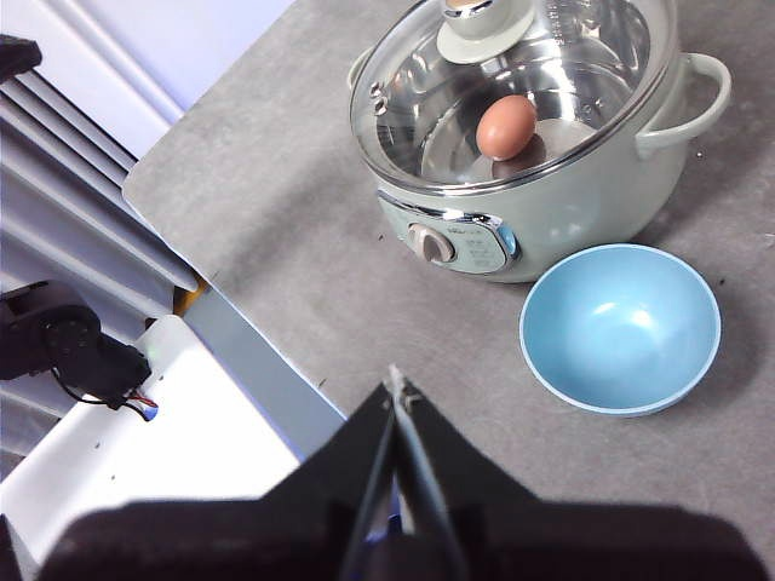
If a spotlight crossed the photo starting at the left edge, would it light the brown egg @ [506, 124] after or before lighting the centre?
after
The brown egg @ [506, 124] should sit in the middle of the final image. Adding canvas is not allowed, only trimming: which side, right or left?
left
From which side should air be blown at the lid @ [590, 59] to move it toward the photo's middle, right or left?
right
